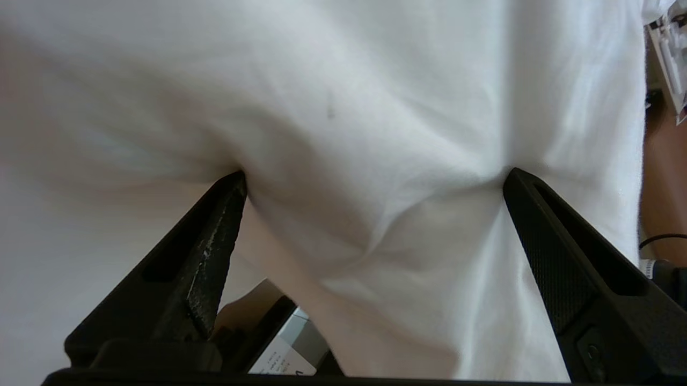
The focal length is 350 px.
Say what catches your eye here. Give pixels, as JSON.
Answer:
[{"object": "duvet", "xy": [376, 80]}]

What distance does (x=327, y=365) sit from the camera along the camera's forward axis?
54.8cm

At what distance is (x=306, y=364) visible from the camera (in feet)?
1.748

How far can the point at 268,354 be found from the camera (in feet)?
1.633
